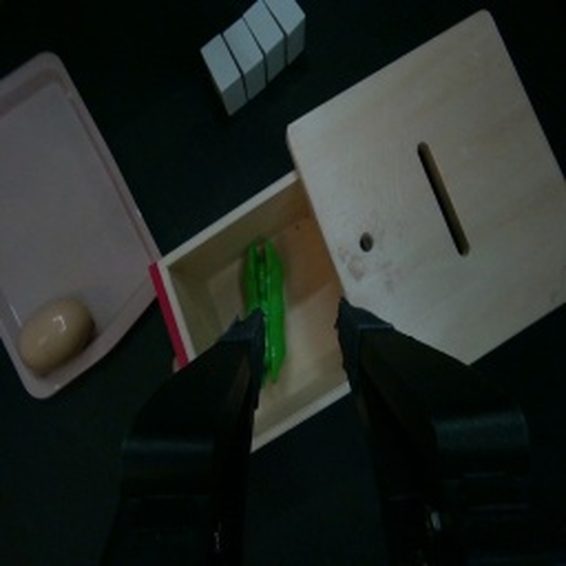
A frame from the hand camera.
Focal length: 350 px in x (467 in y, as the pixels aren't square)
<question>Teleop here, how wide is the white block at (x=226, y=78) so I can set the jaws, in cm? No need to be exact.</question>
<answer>2 cm</answer>
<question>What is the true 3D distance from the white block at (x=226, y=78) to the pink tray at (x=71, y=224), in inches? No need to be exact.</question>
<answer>7 in</answer>
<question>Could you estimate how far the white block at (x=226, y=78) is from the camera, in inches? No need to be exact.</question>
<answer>12 in</answer>
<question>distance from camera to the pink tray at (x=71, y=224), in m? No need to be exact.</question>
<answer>0.31 m</answer>
